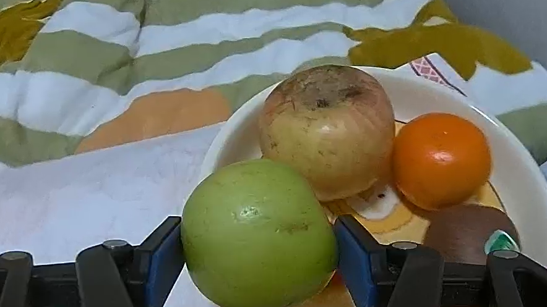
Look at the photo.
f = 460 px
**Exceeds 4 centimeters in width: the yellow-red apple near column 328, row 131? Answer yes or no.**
Yes.

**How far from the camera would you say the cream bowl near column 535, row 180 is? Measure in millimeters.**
I'd say 239 millimeters.

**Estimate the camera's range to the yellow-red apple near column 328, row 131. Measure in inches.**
Roughly 8.5 inches.

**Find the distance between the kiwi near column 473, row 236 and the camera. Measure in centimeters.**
Roughly 19.8 centimeters.

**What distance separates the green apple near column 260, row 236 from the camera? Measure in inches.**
4.9 inches, roughly.

